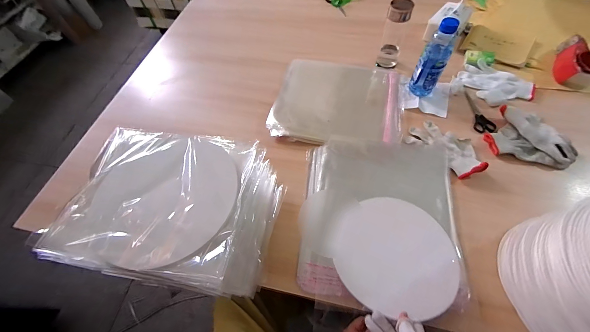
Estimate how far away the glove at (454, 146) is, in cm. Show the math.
Edge pixels: (414, 127), (481, 172)
Actual size ≈ 20.0 cm
Size in pixels = √((481 − 414)² + (172 − 127)²) = 81 px
Focal length ≈ 250 px
Depth = focal length × actual size / size in pixels = 250 × 20.0 / 81 = 61.7 cm
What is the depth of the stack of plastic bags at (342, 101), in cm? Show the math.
Edge pixels: (276, 98), (402, 112)
Actual size ≈ 38.0 cm
Size in pixels = √((402 − 276)² + (112 − 98)²) = 127 px
Depth = focal length × actual size / size in pixels = 250 × 38.0 / 127 = 74.8 cm
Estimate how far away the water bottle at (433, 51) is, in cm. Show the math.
Edge pixels: (454, 16), (415, 96)
Actual size ≈ 23.3 cm
Size in pixels = √((454 − 415)² + (96 − 16)²) = 89 px
Depth = focal length × actual size / size in pixels = 250 × 23.3 / 89 = 65.4 cm
